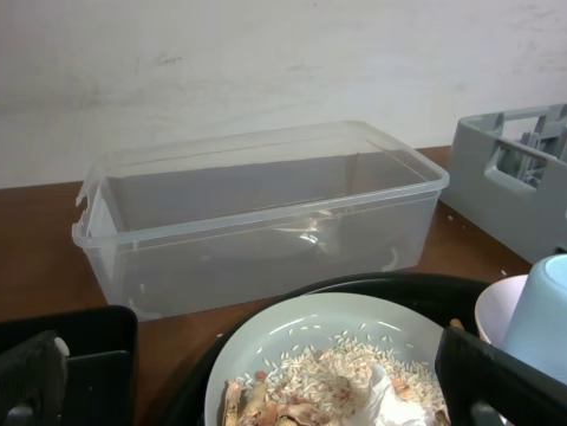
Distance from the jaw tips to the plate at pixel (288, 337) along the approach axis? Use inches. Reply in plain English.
In the gripper's forward direction, the gap from the tips to the plate at pixel (288, 337) measures 6.1 inches.
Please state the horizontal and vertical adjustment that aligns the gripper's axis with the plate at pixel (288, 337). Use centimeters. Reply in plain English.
To line the gripper up with the plate at pixel (288, 337) in its own frame, it should move 2.7 centimeters right and 14.5 centimeters down.
